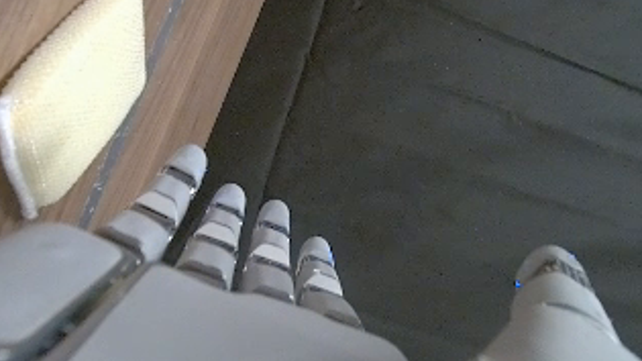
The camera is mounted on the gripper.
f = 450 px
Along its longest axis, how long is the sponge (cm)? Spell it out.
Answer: Ten centimetres
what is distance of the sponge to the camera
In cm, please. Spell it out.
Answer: Twenty centimetres
